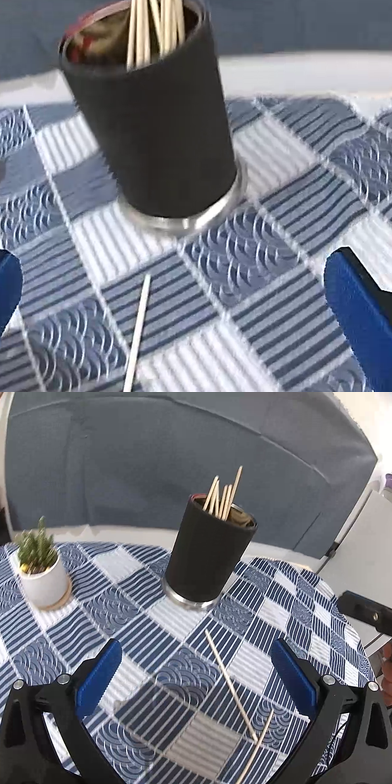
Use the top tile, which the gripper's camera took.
I need to know: is the cup located at (163,127) over 16 cm from the camera? True or false?

true

I need to know: is the long chopstick located at (128,390) over 50 cm from the camera? True or false?

false

I need to know: is the point at (249,7) over 90 cm from the camera? True or false?

false

